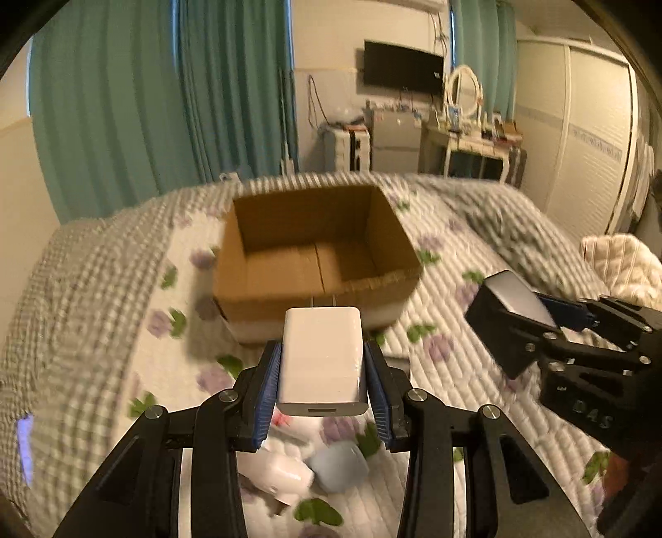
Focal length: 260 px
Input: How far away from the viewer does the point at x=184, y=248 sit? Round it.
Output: The depth is 40 cm.
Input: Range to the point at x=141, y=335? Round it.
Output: Maybe 25 cm.
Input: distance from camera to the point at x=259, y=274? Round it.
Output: Looks like 39 cm.
